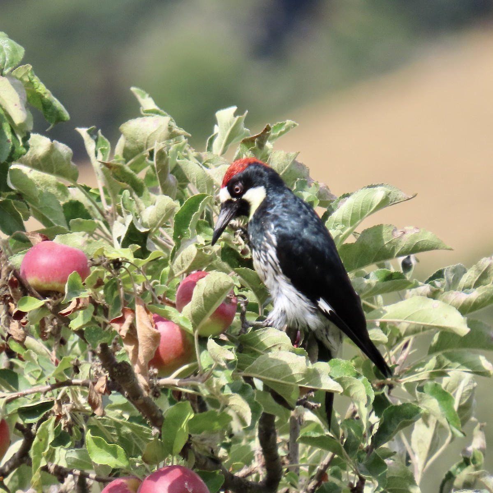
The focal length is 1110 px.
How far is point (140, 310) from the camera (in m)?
0.608
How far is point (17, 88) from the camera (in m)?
0.648
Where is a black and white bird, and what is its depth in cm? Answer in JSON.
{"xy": [295, 260], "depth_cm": 90.9}
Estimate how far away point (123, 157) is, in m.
0.760
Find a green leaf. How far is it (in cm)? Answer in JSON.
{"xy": [387, 245], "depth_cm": 72.7}
